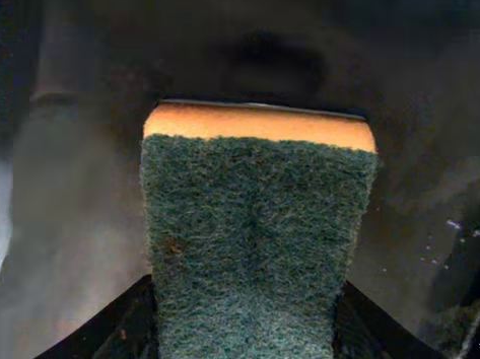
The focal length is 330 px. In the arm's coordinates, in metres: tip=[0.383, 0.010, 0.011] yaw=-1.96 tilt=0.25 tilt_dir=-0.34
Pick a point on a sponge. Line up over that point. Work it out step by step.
Sponge: pixel (256, 217)
Where the gripper would land: (240, 293)
Error right in the image ≈ 0.004 m
Error up in the image ≈ 0.028 m
Image right, in the arm's axes = (cos(yaw), sin(yaw)) = (cos(-1.96), sin(-1.96)) = (-0.379, -0.925)
Image up, in the arm's axes = (-sin(yaw), cos(yaw)) = (0.925, -0.379)
Move = error right · image right + error up · image up = 0.004 · (-0.379, -0.925) + 0.028 · (0.925, -0.379) = (0.024, -0.014) m
New position = tip + move = (0.383, 0.010) + (0.024, -0.014) = (0.407, -0.004) m
Length of the move = √(0.024² + (-0.014)²) = 0.028 m
Lined up before the move (within 0.02 m)? 0.028 ≥ 0.02, so no
